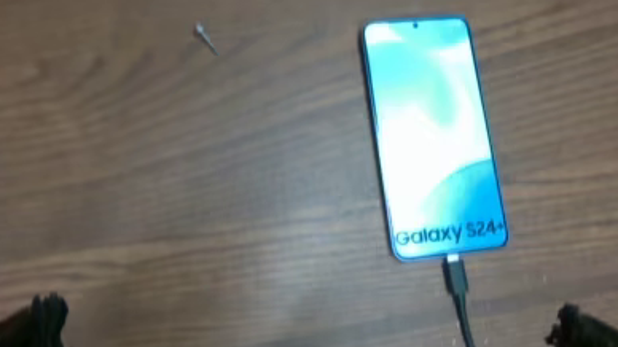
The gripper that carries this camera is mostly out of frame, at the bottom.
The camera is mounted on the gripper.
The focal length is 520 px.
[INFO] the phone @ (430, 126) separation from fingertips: 10.0 inches.
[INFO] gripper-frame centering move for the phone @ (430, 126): 3.0 inches to the right, 2.4 inches down.
